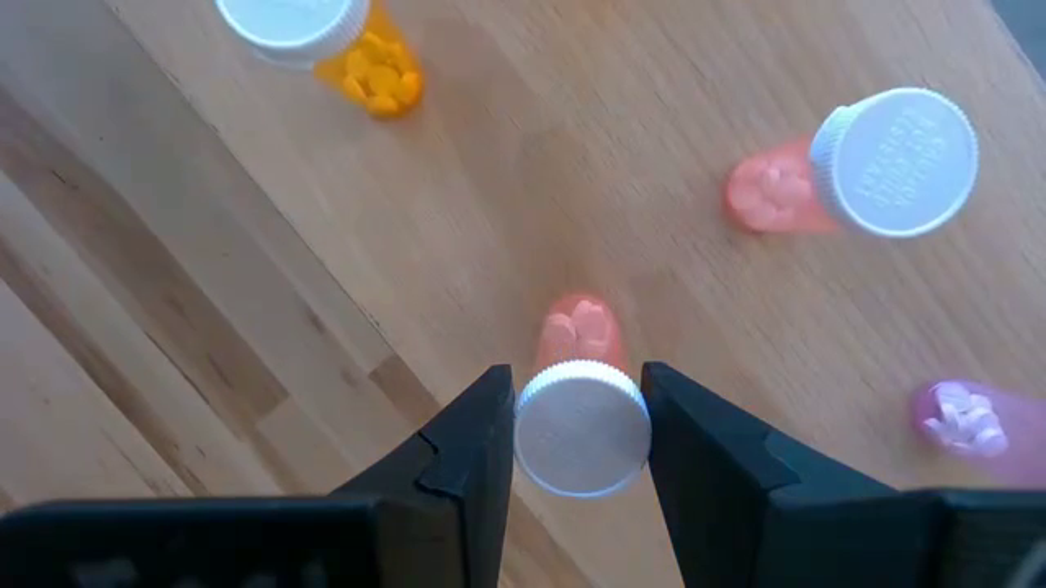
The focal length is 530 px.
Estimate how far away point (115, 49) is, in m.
0.30
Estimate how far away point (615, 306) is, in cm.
16.0
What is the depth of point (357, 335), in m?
0.31
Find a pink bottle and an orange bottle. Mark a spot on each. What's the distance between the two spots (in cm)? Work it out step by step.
Pink bottle: at (876, 177), depth ≈ 9.4 cm
Orange bottle: at (582, 418), depth ≈ 9.6 cm
Difference across the image ≈ 6.8 cm
Depth difference = 9.6 − 9.4 = 0.2 cm
Straight-line distance = √(difference across the image² + depth difference²) = √(6.8² + 0.2²) = 6.8 cm
